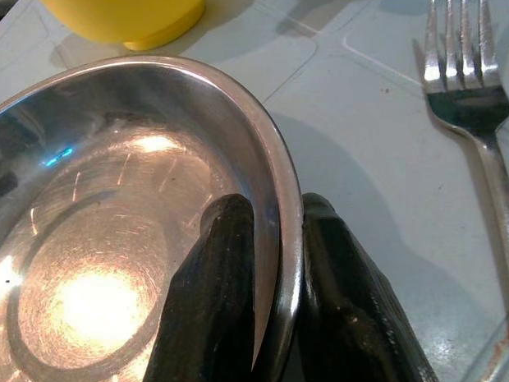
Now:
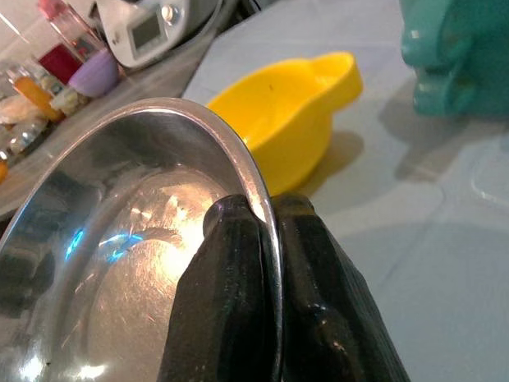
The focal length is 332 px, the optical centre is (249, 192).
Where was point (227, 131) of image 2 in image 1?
moved
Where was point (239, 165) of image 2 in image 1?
moved
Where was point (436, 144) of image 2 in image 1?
[322, 0]
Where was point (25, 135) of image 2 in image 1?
out of view
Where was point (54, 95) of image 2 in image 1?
out of view
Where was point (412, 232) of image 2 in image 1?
[279, 83]
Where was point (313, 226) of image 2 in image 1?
on the gripper
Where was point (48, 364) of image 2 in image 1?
out of view
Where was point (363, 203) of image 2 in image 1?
[239, 55]
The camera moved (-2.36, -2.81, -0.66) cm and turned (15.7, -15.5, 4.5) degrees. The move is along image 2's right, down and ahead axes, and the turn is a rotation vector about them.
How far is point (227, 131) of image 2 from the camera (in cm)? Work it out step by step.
In image 1: it moved, so can't triangulate
Depth by eye: about 10.1 cm
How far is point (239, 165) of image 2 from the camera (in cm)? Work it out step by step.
In image 1: it moved, so can't triangulate
Depth by eye: about 9.2 cm
